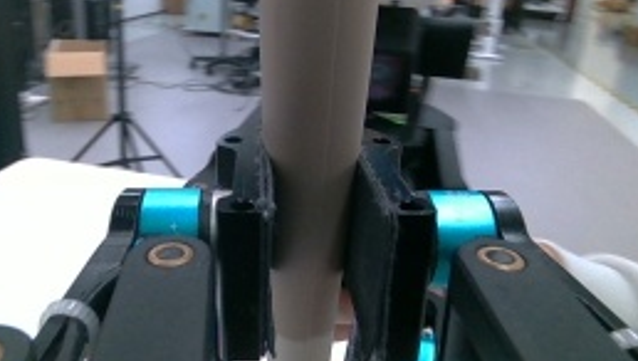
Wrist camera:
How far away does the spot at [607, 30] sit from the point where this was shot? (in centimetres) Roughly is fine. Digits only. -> 588
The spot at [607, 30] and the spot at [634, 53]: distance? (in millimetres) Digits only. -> 450
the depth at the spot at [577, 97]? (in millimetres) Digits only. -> 4064
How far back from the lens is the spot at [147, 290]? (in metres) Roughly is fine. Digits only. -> 0.06
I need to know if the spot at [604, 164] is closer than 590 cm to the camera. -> Yes
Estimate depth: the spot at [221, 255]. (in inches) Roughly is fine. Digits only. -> 3
